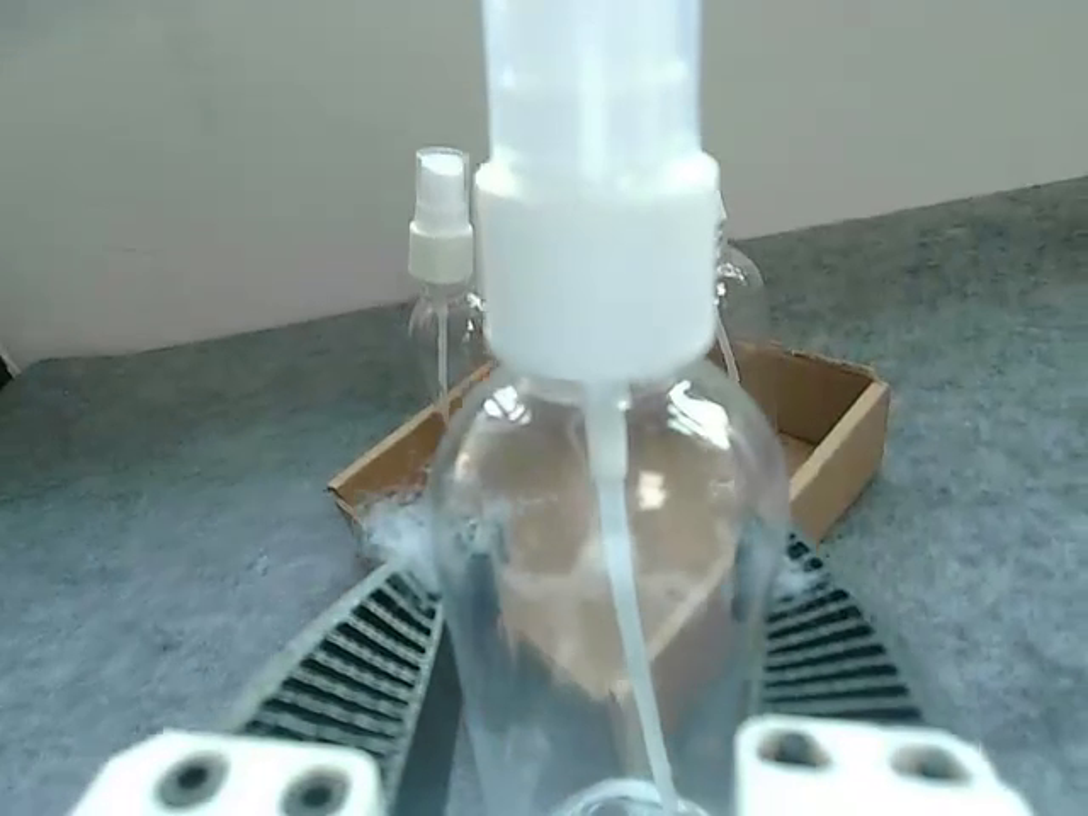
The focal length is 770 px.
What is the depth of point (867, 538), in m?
0.266
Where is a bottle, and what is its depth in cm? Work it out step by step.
Location: (447, 315)
Endpoints: (429, 148), (452, 387)
Size in pixels = √((452 - 429)² + (387 - 148)²) = 240 px
True size ≈ 8.3 cm
Depth = focal length · true size / size in pixels = 770 · 8.3 / 240 = 26.6 cm
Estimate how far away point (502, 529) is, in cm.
8.3
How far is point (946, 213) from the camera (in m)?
0.404
